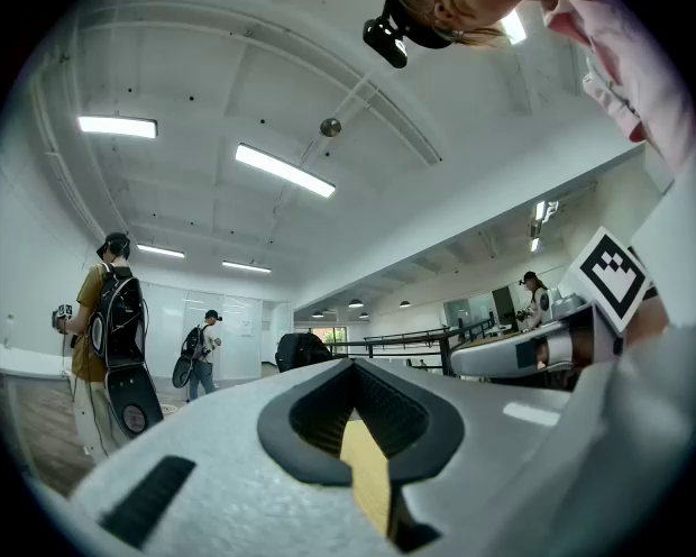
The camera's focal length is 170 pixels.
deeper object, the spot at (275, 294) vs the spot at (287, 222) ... the spot at (275, 294)
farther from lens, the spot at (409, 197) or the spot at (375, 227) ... the spot at (375, 227)
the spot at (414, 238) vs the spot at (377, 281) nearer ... the spot at (414, 238)
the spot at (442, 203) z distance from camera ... 6.6 feet
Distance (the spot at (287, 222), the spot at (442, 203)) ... 10.2 feet
